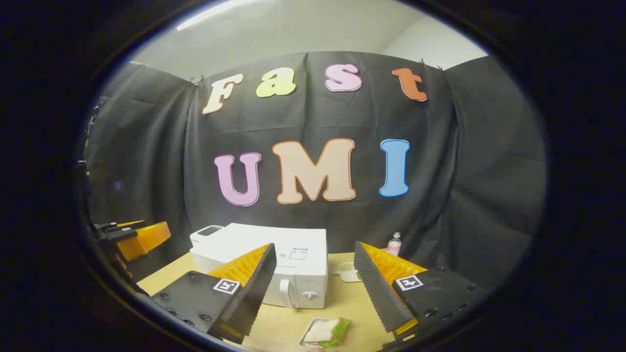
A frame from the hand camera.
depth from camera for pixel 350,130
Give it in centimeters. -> 65.2 cm or so.
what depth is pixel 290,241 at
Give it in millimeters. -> I'd estimate 469 mm.
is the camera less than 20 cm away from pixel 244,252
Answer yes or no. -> no
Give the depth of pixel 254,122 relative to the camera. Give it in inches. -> The depth is 26.6 in.
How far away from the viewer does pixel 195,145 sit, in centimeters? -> Estimated at 70.6 cm.
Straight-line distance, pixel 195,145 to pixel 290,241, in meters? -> About 0.809 m apart.
